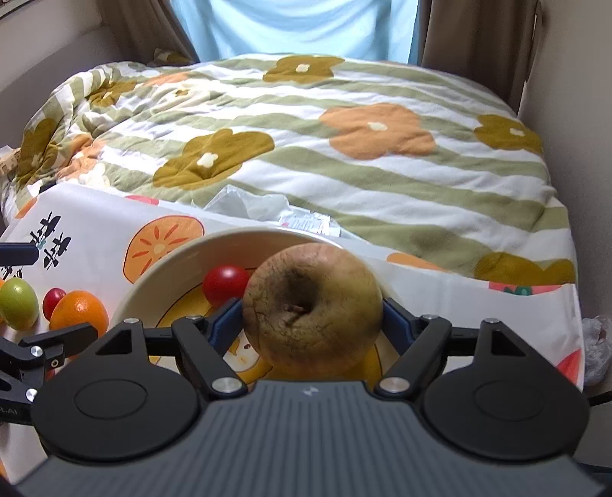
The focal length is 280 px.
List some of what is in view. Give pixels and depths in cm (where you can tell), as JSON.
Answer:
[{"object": "green fruit", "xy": [18, 304]}, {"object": "cherry tomato", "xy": [226, 285], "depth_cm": 17.8}, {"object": "bowl", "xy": [161, 264], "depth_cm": 18.3}, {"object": "apple", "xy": [312, 306], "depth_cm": 11.1}]

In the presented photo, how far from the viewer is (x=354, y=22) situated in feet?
3.478

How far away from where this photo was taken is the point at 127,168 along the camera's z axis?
661 millimetres

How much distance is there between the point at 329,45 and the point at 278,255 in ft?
4.625

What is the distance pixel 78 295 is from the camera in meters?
0.163

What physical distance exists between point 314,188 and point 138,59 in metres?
1.634

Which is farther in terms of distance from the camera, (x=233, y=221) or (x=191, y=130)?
(x=191, y=130)

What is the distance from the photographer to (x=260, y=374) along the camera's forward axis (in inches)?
6.32

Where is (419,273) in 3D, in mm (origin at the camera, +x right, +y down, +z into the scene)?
(85, 30, 207)

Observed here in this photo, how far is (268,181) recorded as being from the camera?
0.537 metres

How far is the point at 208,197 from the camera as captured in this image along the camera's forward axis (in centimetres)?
51.6

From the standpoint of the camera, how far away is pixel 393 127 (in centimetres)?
64.6

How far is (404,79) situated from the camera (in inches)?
31.87

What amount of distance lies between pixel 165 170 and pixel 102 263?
473 mm

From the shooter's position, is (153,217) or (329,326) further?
(153,217)

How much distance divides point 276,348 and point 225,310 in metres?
0.027

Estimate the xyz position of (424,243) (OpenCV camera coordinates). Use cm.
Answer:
(18.5, 1.4, 43.1)

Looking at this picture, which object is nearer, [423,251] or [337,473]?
[337,473]
